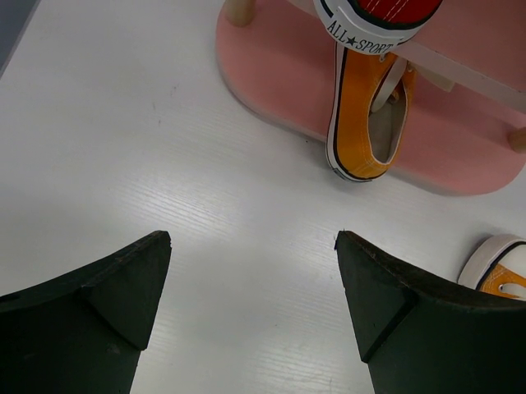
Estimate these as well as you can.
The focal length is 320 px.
Prompt: Find: distance between gripper tips and the shoe at <375, 85>. Use centimetres.
Response: 21.4 cm

Prompt: So how far away from us is the pink board at <276, 61> in this picture (centimetres)?
Response: 34.4 cm

Prompt: What's the horizontal offset of the pink board at <276, 61> from the tool tip in this view (centimetres)?
Response: 1.9 cm to the right

